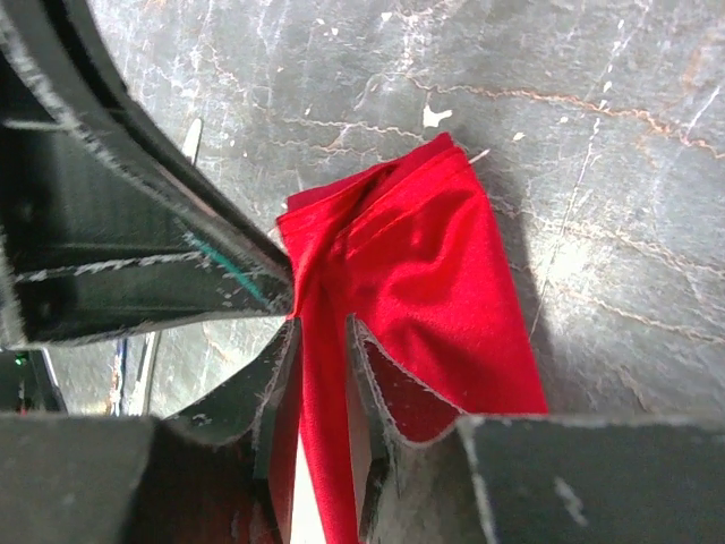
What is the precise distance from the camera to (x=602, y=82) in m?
0.130

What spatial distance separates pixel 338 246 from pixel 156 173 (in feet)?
0.209

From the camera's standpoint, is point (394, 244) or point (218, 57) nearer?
point (394, 244)

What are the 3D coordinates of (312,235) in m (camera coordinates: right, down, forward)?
(-0.017, -0.012, 0.161)

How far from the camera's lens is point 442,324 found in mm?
148

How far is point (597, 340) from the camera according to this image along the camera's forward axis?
5.07 inches

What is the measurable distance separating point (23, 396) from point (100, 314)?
0.381 meters

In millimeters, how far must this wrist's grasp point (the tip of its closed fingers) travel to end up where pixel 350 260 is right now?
28

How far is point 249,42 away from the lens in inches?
9.18

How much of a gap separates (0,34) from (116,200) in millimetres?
45

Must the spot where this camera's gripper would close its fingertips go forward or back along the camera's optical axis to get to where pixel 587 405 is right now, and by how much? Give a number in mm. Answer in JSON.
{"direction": "back", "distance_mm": 19}

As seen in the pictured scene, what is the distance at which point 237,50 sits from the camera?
0.240m

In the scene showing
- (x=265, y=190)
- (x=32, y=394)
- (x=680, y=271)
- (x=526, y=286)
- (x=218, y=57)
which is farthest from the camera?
(x=32, y=394)

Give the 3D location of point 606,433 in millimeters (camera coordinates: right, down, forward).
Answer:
(17, 11, 35)

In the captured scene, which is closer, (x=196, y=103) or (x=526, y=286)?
(x=526, y=286)

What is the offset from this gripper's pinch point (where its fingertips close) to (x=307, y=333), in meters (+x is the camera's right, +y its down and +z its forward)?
(-0.007, 0.004, 0.019)

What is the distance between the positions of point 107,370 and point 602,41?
351 mm

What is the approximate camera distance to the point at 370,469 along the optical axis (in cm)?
7.4

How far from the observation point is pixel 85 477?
0.031 meters

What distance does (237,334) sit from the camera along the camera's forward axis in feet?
0.768

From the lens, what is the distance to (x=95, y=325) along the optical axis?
0.139m

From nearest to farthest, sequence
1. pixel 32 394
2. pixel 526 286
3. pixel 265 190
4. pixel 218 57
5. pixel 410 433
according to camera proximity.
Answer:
pixel 410 433 < pixel 526 286 < pixel 265 190 < pixel 218 57 < pixel 32 394

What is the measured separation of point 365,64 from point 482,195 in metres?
0.076

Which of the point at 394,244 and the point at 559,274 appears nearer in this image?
the point at 559,274

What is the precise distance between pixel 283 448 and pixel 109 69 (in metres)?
0.119

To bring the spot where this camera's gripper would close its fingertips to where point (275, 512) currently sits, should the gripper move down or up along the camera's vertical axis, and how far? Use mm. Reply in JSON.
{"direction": "down", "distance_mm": 23}

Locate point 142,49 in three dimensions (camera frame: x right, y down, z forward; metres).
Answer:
(-0.147, -0.148, 0.315)
